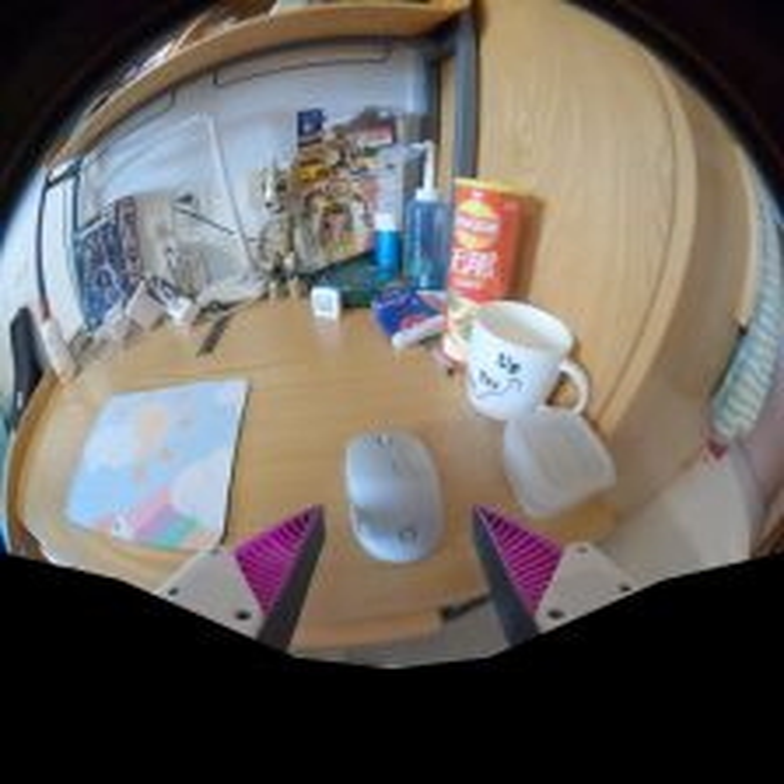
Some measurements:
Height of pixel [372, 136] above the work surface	29 cm
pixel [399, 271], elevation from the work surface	3 cm
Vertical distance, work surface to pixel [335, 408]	0 cm
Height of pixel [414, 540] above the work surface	2 cm
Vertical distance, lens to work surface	21 cm
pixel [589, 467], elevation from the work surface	5 cm
